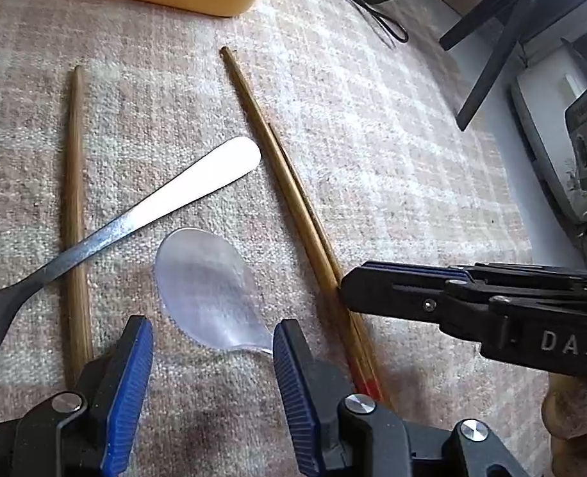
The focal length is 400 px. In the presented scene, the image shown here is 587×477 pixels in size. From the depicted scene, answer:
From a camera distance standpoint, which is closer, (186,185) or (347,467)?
(347,467)

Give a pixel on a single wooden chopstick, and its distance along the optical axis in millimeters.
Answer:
(74, 221), 115 millimeters

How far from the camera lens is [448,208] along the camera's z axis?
0.884 ft

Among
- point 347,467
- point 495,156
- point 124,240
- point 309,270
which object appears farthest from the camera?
point 495,156

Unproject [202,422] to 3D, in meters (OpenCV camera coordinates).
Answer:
(-0.029, 0.064, 0.123)

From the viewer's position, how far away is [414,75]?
1.036ft

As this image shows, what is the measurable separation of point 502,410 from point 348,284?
19.7 cm

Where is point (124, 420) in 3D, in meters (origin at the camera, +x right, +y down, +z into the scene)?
(-0.035, 0.040, 0.073)

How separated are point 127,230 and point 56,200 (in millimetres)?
27

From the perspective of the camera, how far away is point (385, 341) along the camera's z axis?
189mm

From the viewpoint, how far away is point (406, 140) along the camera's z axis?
0.26 meters

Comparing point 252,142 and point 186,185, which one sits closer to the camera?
point 186,185

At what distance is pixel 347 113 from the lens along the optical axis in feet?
0.75

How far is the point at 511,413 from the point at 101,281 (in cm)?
30.5

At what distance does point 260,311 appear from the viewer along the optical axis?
0.15m

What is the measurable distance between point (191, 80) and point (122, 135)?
0.158ft

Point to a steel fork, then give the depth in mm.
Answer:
[16,298], 97 mm

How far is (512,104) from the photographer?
53.7 centimetres

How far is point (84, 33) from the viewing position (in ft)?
0.46

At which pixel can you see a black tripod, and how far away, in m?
[484,14], 0.330 m

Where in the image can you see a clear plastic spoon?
(208, 292)
